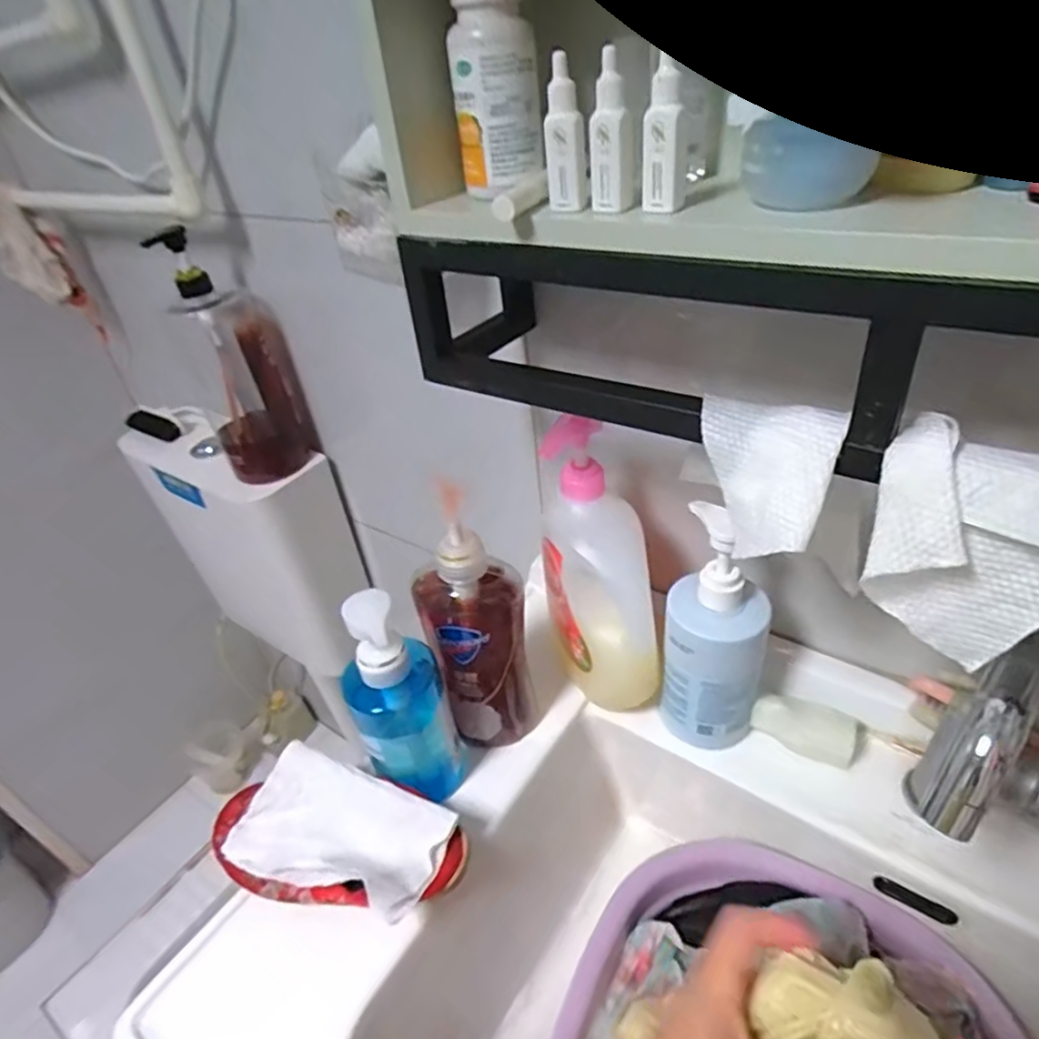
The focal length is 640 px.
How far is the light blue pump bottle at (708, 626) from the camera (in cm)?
47.7
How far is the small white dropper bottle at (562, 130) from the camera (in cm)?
32.4
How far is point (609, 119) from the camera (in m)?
0.31
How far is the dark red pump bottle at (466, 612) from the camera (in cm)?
48.0
